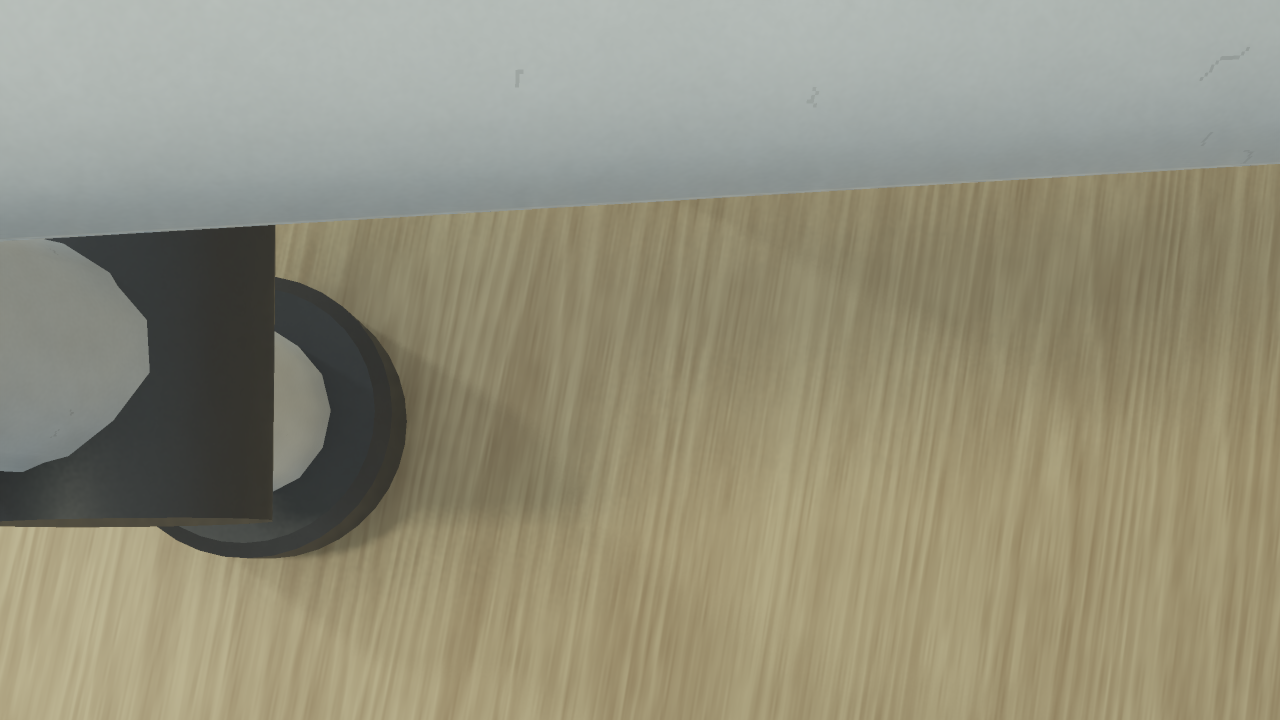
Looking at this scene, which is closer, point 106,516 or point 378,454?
point 106,516

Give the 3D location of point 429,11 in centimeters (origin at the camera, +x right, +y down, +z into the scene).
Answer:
(-1.9, -3.2, 14.1)

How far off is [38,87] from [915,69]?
8.2cm

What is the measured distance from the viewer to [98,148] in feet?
0.462

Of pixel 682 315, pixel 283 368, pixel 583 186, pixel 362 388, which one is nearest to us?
pixel 583 186

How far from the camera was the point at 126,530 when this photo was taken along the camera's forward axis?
0.449 meters

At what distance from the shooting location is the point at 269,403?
12.66 inches

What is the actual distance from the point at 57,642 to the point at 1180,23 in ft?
1.248

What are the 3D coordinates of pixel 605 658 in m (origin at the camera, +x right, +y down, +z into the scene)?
(-0.010, 0.085, 0.445)

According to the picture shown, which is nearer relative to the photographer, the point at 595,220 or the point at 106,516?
the point at 106,516

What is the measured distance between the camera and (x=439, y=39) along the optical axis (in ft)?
0.466

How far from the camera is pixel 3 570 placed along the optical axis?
0.448 metres

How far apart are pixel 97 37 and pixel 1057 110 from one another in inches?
3.69

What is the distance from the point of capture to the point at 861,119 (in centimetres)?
15.6

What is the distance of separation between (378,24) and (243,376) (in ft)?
0.599

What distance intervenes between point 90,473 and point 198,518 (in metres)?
0.022

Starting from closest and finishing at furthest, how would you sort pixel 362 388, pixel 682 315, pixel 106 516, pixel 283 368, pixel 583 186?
pixel 583 186
pixel 106 516
pixel 283 368
pixel 362 388
pixel 682 315

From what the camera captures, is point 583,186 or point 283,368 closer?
point 583,186

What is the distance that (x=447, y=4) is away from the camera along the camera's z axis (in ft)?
0.464

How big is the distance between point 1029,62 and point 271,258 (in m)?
0.206

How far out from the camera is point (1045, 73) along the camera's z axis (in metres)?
0.157

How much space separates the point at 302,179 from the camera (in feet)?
0.487

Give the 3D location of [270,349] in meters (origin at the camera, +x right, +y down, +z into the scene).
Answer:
(-0.077, -0.002, 0.323)
